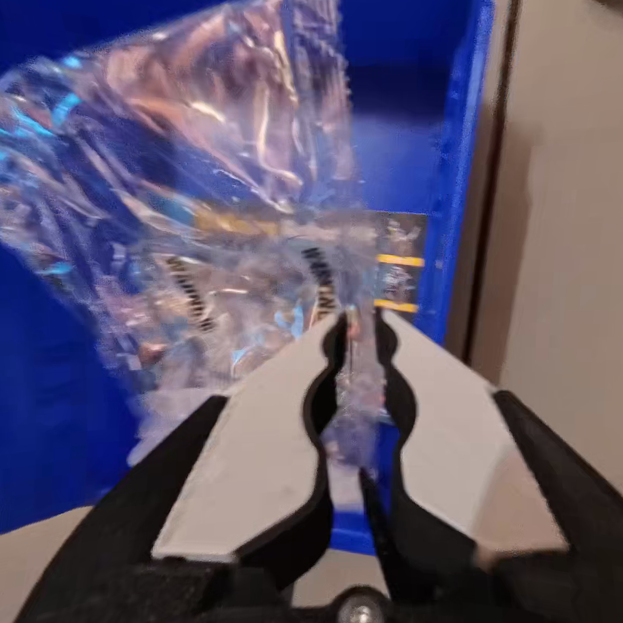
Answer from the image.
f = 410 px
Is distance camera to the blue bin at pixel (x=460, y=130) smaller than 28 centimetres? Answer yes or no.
yes
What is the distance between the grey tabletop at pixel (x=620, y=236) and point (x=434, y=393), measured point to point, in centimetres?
about 21.0 centimetres
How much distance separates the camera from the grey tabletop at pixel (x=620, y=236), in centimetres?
about 22.2 centimetres
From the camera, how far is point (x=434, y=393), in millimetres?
about 90 millimetres
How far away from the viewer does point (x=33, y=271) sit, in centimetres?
about 23.3 centimetres
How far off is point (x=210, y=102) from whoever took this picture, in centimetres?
about 17.8 centimetres
